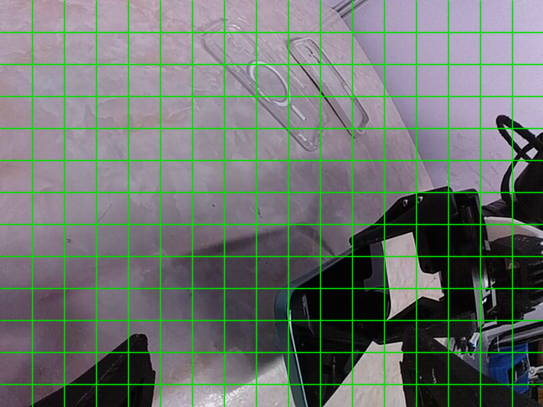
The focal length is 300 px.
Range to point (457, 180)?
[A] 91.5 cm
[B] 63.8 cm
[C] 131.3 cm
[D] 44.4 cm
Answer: B
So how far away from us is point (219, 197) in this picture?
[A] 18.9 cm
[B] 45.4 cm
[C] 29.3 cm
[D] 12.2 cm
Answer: A
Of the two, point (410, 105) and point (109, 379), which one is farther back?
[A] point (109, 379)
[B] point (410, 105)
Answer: B
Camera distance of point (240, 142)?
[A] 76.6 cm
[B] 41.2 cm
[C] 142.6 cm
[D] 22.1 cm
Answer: D
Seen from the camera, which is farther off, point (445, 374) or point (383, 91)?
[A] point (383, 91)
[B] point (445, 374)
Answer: A
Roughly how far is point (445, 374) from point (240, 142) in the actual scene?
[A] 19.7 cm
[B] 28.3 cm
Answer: A
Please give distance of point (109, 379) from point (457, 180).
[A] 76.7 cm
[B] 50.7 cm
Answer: A
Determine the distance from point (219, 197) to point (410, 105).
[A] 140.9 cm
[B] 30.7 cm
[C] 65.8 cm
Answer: C
